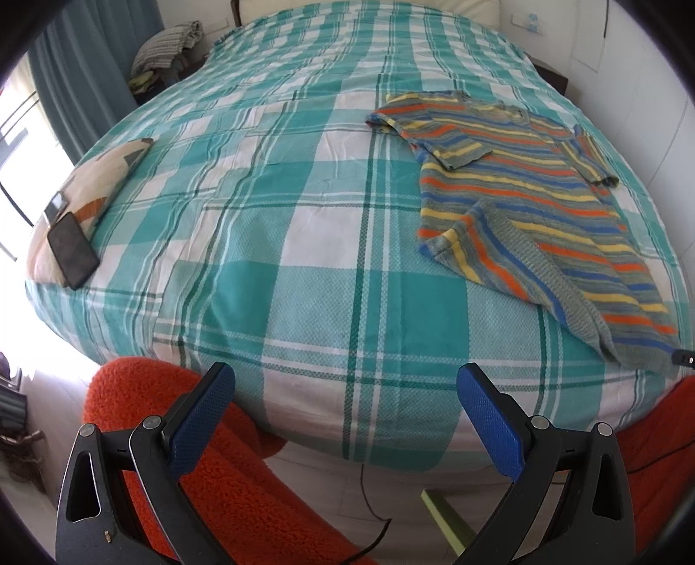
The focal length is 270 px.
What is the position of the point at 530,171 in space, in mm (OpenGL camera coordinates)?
(269, 166, -289)

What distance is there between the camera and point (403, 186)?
29.0 cm

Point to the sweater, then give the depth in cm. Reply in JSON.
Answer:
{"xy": [534, 204], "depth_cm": 25.9}

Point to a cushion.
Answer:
(93, 191)

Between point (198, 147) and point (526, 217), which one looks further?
point (198, 147)

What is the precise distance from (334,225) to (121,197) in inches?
18.12

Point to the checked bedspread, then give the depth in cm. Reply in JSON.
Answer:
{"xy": [304, 217], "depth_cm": 27.8}

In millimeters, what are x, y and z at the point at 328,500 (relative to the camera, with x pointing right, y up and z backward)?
(-36, -509, -493)

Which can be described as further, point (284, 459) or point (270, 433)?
point (284, 459)

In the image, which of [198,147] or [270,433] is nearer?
[270,433]

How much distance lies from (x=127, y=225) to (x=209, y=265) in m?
0.23

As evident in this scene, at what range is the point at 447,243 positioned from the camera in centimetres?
22.0

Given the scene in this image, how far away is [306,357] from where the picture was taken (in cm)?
22.0

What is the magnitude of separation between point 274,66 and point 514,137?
0.80 meters

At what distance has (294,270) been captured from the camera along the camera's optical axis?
0.25 metres

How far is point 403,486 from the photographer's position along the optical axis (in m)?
0.49

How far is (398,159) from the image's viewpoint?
318 mm

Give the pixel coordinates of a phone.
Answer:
[71,250]

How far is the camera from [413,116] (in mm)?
356

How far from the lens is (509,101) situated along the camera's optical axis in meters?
0.40

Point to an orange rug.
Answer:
[226, 478]

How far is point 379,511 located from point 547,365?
54.5 cm
